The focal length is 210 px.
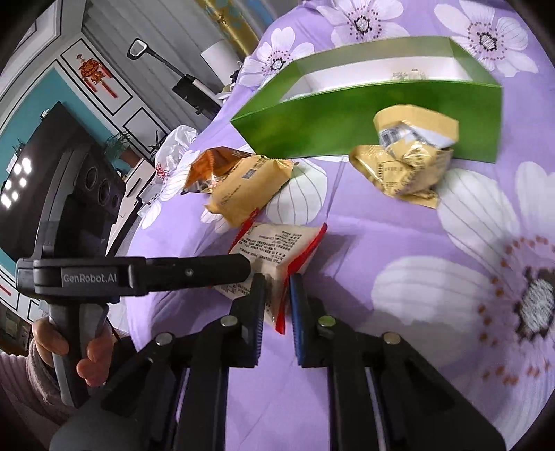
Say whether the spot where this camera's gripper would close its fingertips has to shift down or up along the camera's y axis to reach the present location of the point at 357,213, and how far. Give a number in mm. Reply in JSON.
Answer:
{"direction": "up", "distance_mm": 46}

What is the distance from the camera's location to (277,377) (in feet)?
0.35

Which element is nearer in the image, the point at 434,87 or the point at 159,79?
the point at 434,87

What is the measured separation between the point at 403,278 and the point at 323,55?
34.1 cm

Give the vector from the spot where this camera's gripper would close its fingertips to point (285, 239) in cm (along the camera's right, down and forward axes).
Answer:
(0.3, -2.8, 0.2)

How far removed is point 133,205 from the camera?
67.99 inches

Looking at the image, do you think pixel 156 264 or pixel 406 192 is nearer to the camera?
pixel 156 264

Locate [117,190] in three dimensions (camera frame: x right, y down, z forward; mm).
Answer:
(-150, -33, 155)

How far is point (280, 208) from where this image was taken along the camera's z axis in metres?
0.20

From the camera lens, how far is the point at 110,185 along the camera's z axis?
0.458 feet

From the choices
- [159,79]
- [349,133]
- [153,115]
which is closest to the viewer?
[349,133]

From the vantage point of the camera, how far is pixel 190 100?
43.68 inches

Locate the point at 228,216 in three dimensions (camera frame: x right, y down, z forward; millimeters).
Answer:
(-48, -10, 198)

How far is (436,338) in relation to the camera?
3.05 inches

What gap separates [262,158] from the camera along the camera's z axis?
0.704ft

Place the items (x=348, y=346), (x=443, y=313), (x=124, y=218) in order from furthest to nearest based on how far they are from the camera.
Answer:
(x=124, y=218) > (x=443, y=313) > (x=348, y=346)

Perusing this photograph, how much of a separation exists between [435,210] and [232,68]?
120.7cm

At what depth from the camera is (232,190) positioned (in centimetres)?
20.2

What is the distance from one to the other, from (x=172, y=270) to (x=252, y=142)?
18.8 cm

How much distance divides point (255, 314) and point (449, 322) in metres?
0.10

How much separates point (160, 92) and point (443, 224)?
225.5 centimetres

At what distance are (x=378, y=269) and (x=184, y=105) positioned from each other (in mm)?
2049

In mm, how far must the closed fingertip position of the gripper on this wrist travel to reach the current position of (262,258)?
20

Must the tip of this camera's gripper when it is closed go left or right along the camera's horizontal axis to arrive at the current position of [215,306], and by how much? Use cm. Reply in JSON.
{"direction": "left", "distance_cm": 5.3}

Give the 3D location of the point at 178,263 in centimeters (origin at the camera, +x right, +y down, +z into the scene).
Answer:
(-5.5, 2.0, 10.6)

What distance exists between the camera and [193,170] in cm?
26.2

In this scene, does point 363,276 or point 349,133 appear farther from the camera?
point 349,133
